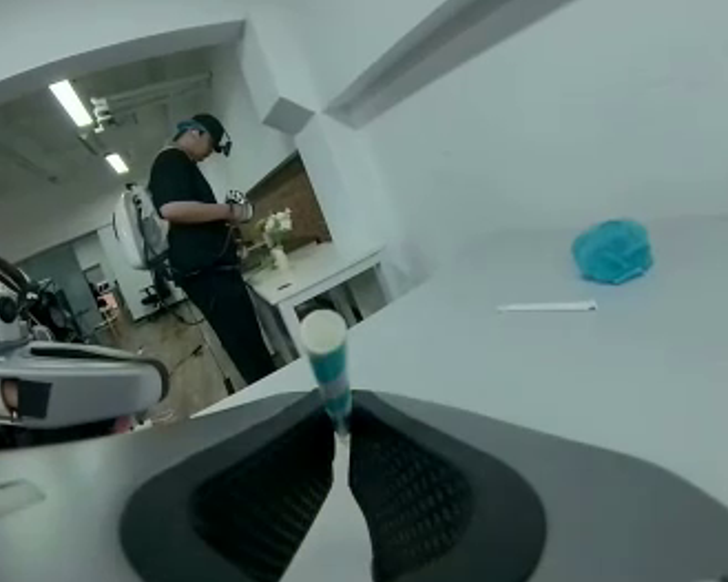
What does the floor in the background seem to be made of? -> The floor looks like it is made of wood or a wood-look material.
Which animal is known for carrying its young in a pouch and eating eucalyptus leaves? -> The koala
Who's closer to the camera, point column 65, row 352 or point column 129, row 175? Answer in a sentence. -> The closer one is point column 65, row 352.
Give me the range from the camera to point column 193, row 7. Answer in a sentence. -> I'd say 1186 mm.
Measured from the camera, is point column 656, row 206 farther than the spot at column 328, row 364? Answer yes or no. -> Yes.
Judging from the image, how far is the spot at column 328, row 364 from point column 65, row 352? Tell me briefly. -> Somewhere around 209 mm.
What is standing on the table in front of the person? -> It is a vase holding pale flowers.
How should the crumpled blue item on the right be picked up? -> Close the gripper gently around its middle, since it looks soft and light and could be squashed.
